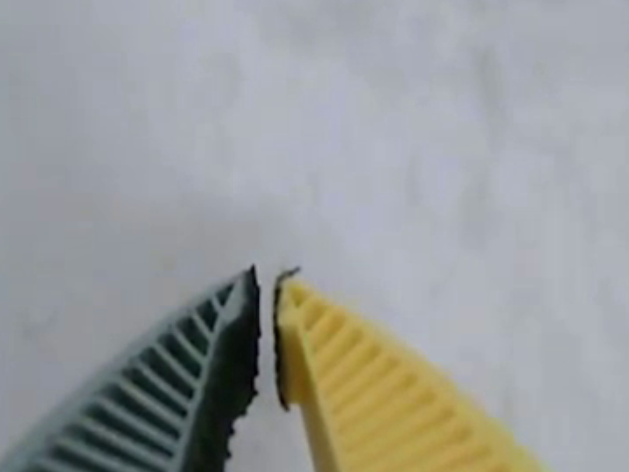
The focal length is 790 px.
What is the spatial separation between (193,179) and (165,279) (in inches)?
0.89

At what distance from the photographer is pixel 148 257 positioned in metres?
0.17

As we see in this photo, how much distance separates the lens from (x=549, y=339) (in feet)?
0.49

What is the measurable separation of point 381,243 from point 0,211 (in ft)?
0.29

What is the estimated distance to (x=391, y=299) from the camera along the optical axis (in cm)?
15.8

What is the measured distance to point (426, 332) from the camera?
6.11 inches

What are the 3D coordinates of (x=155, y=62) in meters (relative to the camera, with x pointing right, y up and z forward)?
(-0.037, 0.041, 0.183)

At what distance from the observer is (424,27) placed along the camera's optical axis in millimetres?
168

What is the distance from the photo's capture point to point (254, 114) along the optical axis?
6.84 inches

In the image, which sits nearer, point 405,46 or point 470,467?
point 470,467

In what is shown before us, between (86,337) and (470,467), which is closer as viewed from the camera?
(470,467)

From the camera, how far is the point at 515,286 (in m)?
0.15

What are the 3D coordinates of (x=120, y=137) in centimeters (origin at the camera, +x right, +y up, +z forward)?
(-4.5, 2.3, 18.1)

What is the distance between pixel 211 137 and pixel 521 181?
0.222 feet

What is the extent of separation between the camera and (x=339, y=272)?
162 mm

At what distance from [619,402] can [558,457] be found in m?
0.01

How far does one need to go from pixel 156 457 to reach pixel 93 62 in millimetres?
120

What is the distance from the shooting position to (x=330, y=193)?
0.17 metres

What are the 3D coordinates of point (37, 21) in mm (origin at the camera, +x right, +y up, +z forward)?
(-69, 53, 193)

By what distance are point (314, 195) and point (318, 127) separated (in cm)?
1.5

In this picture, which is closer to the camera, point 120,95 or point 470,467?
point 470,467
